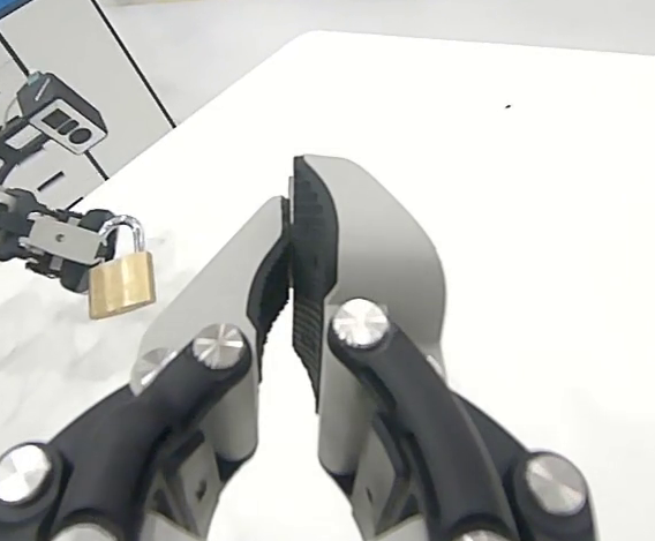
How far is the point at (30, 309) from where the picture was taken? 54.0 centimetres.
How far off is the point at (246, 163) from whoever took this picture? 54.7 centimetres.
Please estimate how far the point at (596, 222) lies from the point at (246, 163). 33.3 centimetres.
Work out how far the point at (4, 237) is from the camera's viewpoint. 35.0 centimetres.
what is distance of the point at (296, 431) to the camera 30.3 centimetres.
